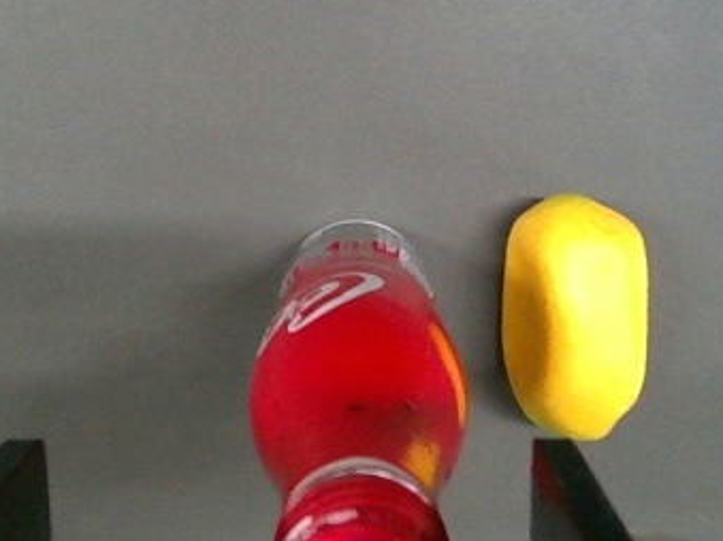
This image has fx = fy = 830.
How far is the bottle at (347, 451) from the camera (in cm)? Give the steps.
Actual size ≈ 4.2 cm
Endpoints: (259, 451), (459, 451)
Apparent size = 459 - 259 = 200 px
Depth = focal length * actual size / apparent size = 830 * 4.2 / 200 = 17.4 cm
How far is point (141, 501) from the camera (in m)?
0.311
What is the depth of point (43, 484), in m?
0.142
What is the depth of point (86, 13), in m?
0.291
